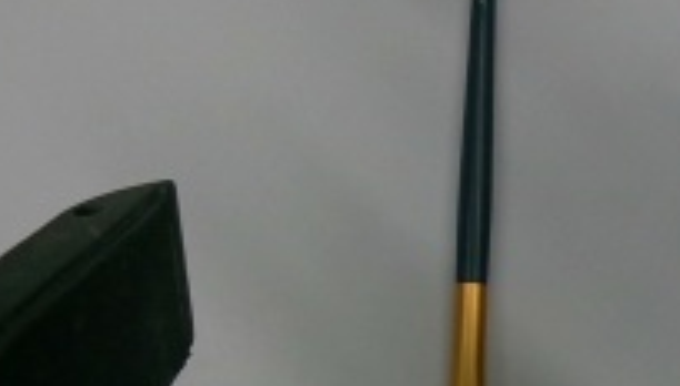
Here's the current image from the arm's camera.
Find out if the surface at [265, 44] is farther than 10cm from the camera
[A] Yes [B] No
A
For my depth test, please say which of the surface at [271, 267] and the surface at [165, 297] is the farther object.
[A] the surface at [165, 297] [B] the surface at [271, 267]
B
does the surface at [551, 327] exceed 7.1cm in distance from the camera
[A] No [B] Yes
B
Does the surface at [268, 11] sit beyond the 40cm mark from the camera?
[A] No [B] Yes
A
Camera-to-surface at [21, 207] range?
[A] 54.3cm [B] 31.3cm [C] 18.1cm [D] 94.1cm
C
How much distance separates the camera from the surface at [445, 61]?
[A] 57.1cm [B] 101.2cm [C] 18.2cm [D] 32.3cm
C
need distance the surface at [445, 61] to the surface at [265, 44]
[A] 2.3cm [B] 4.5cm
B
